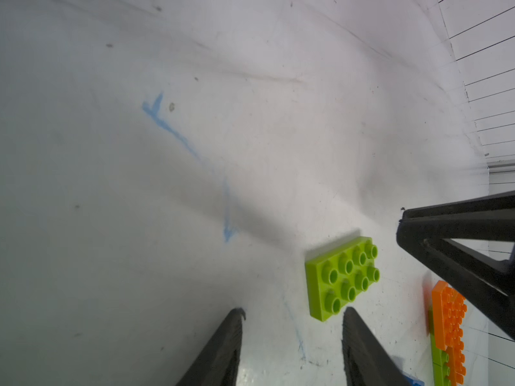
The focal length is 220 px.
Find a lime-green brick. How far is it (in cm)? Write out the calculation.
Position in the image: (341, 272)
Edge pixels: (329, 251), (353, 300)
Span in the image = √((353 - 329)² + (300 - 251)²) = 55 px
Physical span ≈ 3.6 cm
Depth = focal length × physical span / span in the image = 220 × 3.6 / 55 = 14.4 cm
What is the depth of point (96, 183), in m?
0.067
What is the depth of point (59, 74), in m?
0.063
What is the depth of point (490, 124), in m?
0.566
